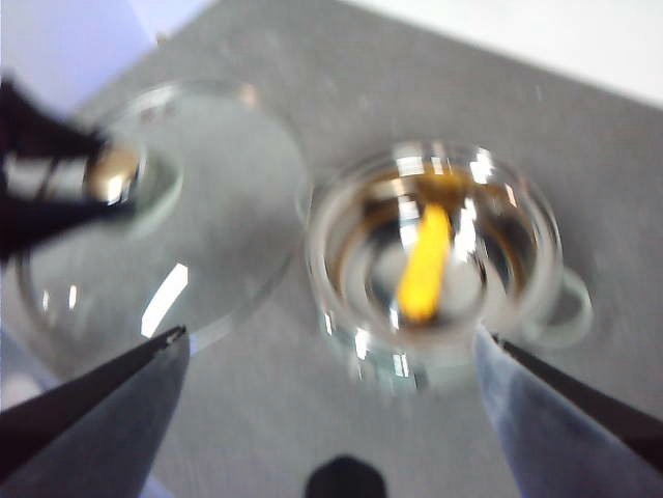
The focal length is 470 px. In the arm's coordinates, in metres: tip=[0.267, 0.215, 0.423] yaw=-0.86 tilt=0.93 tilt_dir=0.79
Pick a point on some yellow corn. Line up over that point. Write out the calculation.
Yellow corn: at (425, 265)
Spot straight below the gripper: (381, 491)
Gap right in the picture ≈ 0.057 m
Gap up in the picture ≈ 0.204 m
Picture right, in the arm's axes = (cos(yaw), sin(yaw)) = (cos(-0.86), sin(-0.86)) = (0.652, -0.758)
Picture up, in the arm's axes = (-sin(yaw), cos(yaw)) = (0.758, 0.652)
Move = gap right * picture right + gap up * picture up = 0.057 * (0.652, -0.758) + 0.204 * (0.758, 0.652) = (0.192, 0.090) m
Target = tip + move = (0.267, 0.215) + (0.192, 0.090) = (0.459, 0.305) m
Length of the move = sqrt(0.192^2 + 0.090^2) = 0.212 m
Lined up before moving (within 0.02 m)? 0.212 >= 0.02, so no
